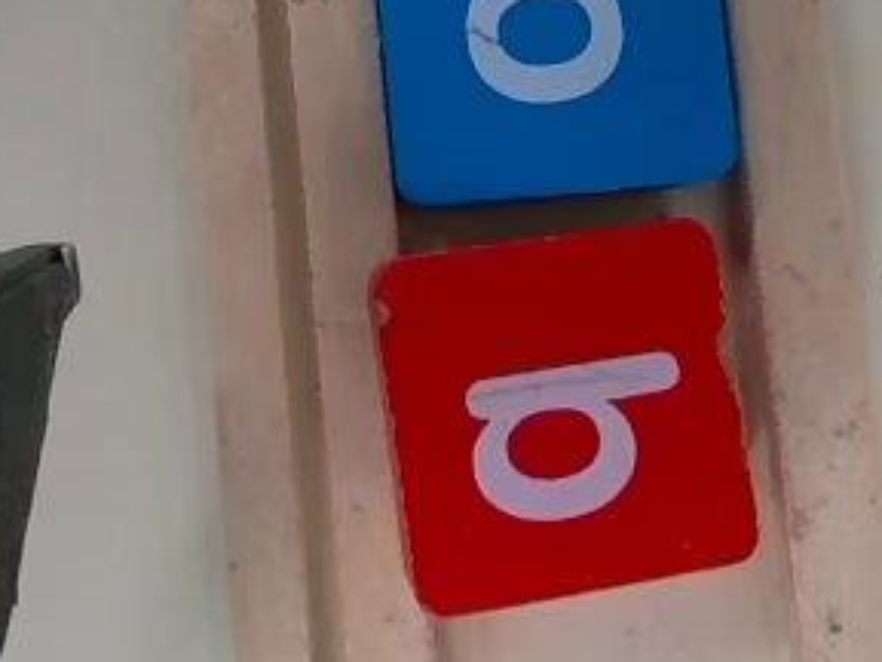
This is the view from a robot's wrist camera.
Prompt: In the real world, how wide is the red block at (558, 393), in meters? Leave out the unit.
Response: 0.032

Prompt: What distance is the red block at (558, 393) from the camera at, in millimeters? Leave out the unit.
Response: 113

